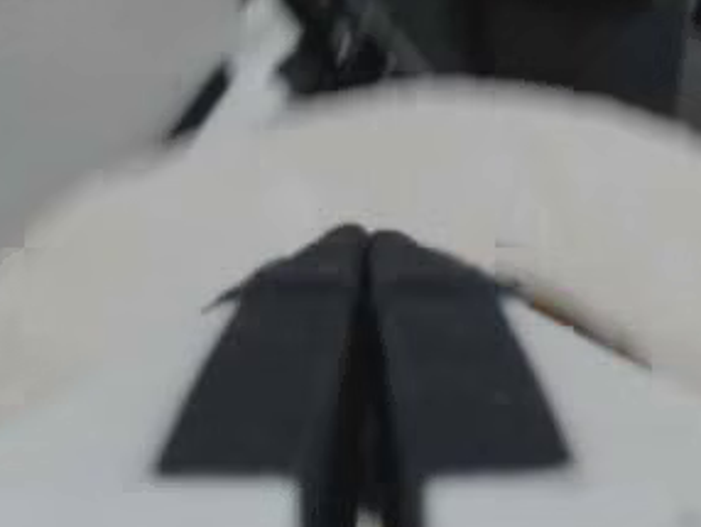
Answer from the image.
What distance separates the surface at (469, 378) from the camera? (in millimetres) No need to be exact. Say it as you would aloud.
Answer: Eighty-four millimetres
From the surface at (182, 381), how far is the surface at (462, 371)? (in millimetres) No need to be exact. Say it as you would aloud.
Answer: Fifteen millimetres
Distance between the surface at (469, 378) and the surface at (214, 464) please
(in millimetres) No need to be exact. Say it as you would aloud.
Answer: Sixteen millimetres
What's the z-distance of the surface at (462, 371) from the camera? (in millimetres) No need to be exact. Say it as you would aloud.
Answer: Eighty-five millimetres
distance from camera to the surface at (658, 425)? (in millimetres) No need to be exact. Say it as you would aloud.
Answer: Seventy-eight millimetres
Tell me the distance from the viewpoint to the surface at (214, 464). (in millimetres) No need to be exact. Say it as you would aloud.
Answer: Seventy-four millimetres
the depth at the surface at (182, 381)? (in millimetres) No need to be exact. Say it as you would aloud.
Answer: Eighty-four millimetres
